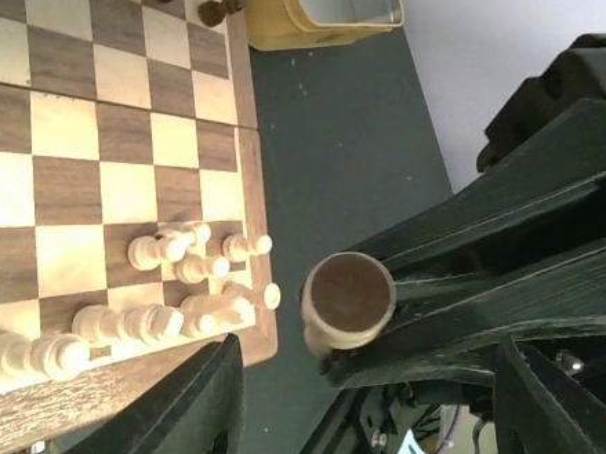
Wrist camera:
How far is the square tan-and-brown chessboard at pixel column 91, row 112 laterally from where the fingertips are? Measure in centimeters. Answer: 13.2 centimeters left
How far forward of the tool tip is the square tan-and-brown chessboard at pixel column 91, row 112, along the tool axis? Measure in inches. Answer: around 6.6 inches
